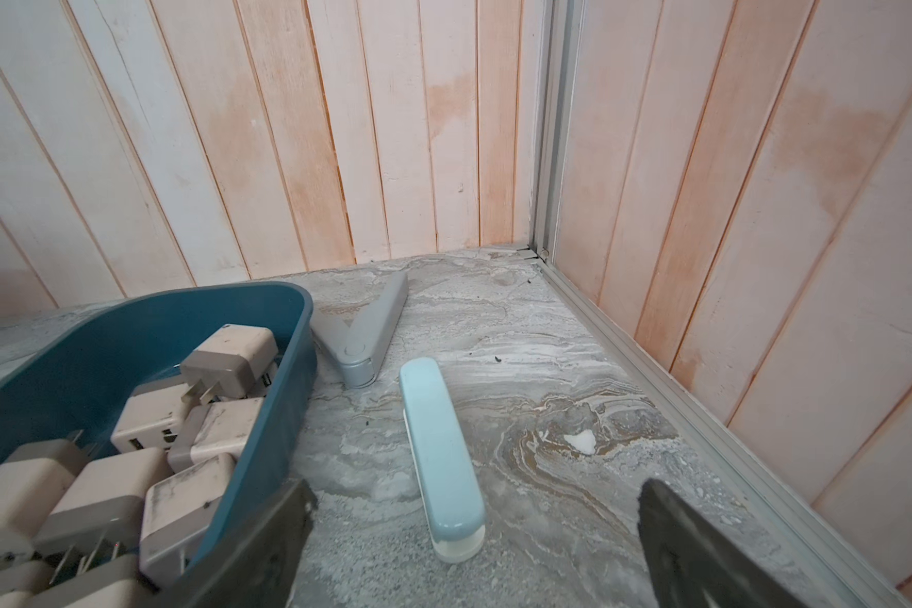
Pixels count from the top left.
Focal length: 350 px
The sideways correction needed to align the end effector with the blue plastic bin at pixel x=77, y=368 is 0.27 m left.
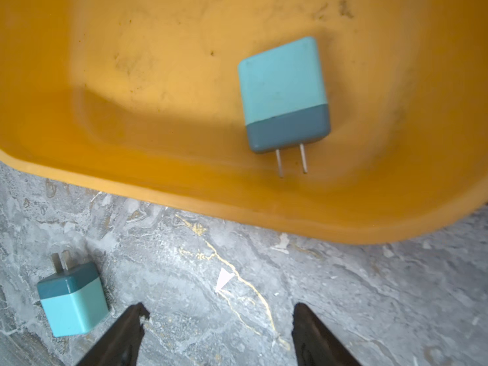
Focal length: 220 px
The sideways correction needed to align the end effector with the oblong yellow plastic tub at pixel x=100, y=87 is 0.09 m left.
